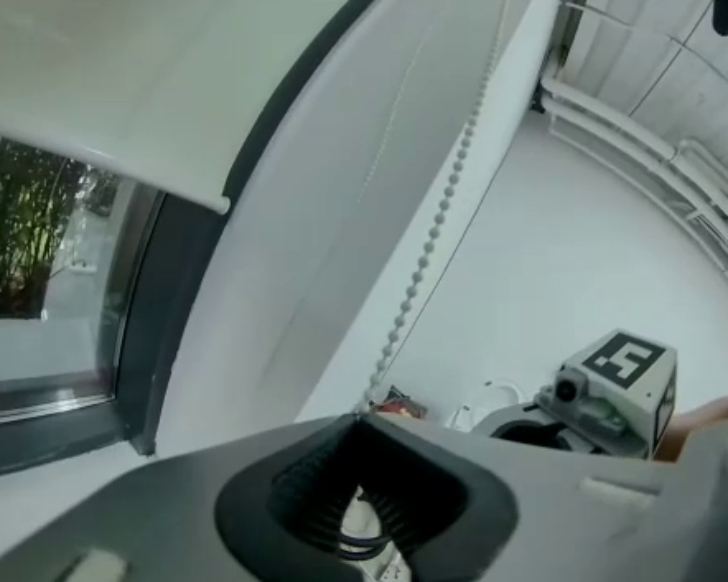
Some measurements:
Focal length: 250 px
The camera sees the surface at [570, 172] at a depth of 1.42 metres.
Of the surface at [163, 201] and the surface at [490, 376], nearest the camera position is the surface at [163, 201].
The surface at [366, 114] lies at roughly 0.25 metres from the camera.
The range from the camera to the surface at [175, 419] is 0.35 metres.
